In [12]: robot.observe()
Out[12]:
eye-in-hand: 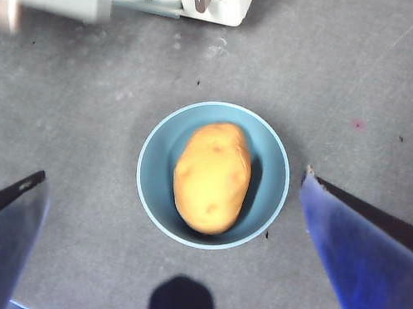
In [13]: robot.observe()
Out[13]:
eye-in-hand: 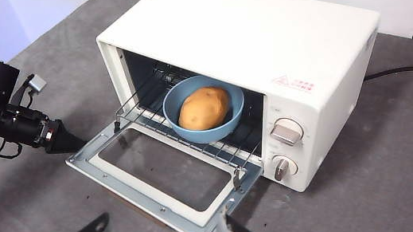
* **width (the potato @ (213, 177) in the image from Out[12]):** 6 centimetres.
